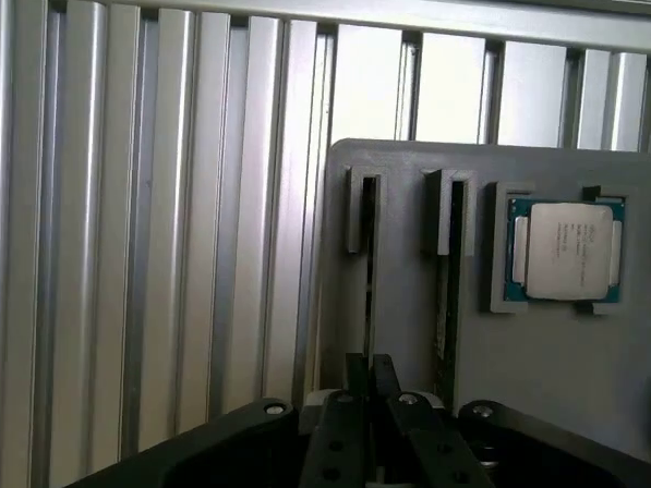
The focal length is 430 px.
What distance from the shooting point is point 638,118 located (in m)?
0.20

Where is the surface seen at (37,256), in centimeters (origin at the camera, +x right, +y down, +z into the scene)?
(-13.0, 0.6, 19.4)

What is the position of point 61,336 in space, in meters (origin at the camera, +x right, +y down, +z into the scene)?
(-0.120, 0.042, 0.195)

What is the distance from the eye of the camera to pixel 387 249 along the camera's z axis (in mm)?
192

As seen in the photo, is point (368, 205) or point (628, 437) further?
point (628, 437)

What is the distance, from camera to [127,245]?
0.20 m

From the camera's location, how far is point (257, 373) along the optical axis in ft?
0.66

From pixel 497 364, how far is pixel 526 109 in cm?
12.1

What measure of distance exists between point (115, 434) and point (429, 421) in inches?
6.48

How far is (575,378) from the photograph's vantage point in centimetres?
19.8

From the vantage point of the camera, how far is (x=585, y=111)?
203 millimetres

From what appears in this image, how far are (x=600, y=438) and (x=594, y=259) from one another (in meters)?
0.09

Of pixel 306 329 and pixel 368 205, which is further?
pixel 306 329

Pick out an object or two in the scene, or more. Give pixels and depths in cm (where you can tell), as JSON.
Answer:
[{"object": "grey holder", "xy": [551, 360], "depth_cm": 19.7}, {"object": "ram", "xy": [368, 261]}]

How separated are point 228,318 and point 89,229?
7.5cm

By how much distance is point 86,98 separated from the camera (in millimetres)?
193

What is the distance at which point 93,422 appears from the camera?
19.7 cm
